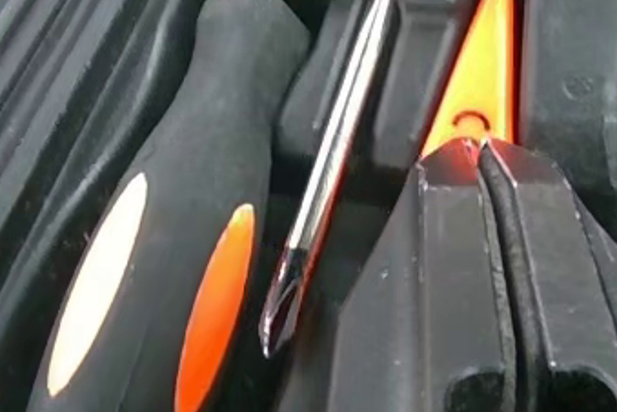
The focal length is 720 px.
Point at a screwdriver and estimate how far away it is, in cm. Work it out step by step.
Position in the image: (137, 352)
Opposite edges: (99, 226), (247, 276)
Apparent size = sqrt((247 - 99)^2 + (276 - 226)^2) = 156 px
Real size ≈ 2.2 cm
Depth = focal length * real size / apparent size = 720 * 2.2 / 156 = 10.2 cm
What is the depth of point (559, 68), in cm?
11.1
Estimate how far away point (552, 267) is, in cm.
6.6
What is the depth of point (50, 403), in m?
0.09
